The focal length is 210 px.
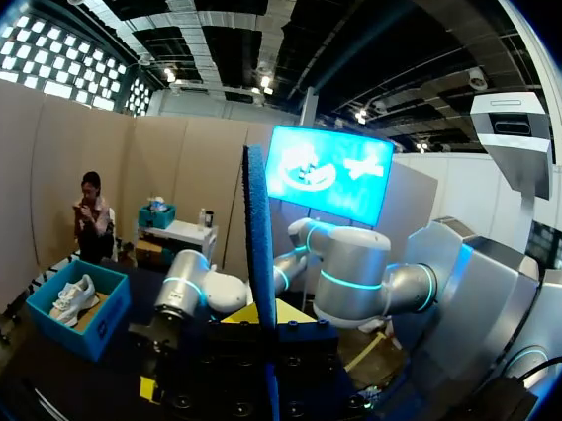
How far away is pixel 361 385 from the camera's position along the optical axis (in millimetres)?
1169

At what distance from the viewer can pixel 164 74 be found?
468.5cm

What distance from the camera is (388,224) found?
2147mm

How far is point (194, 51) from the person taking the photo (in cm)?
331.6

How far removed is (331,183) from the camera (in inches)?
62.51

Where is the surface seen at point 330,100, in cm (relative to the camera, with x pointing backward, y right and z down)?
(-551.4, 151.5, -329.6)

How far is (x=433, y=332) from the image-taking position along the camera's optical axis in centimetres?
34.1

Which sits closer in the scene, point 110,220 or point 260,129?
point 110,220

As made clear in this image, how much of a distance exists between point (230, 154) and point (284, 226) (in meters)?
0.980

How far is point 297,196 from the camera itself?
1.754 m

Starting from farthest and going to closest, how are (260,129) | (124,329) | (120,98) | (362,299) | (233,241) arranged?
(120,98) > (233,241) > (260,129) > (124,329) > (362,299)

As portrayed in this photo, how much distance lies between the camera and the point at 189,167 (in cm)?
220.2

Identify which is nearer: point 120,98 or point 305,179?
point 305,179

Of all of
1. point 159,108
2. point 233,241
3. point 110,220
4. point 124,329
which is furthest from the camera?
point 159,108

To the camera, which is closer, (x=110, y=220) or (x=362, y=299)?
(x=362, y=299)

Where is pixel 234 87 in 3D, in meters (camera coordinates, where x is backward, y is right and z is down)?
(-5.480, -1.377, -3.778)

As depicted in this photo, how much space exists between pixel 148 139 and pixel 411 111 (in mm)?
5875

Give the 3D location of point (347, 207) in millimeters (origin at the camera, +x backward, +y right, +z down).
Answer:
(-1547, 511, -29)

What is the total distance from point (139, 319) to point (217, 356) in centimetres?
81.8

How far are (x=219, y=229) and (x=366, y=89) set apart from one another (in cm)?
467.0

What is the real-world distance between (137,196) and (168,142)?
0.811 m

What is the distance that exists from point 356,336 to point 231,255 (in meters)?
1.700

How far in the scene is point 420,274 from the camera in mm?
385
